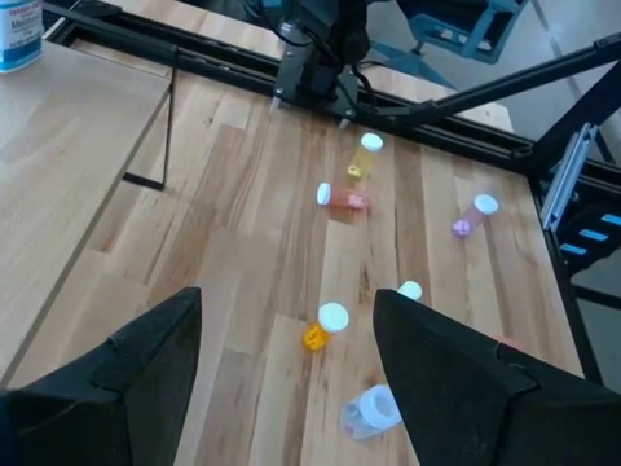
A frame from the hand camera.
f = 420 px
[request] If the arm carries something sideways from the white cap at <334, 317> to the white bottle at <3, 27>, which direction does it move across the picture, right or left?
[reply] left
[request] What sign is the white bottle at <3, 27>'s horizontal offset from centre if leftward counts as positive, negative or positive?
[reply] positive
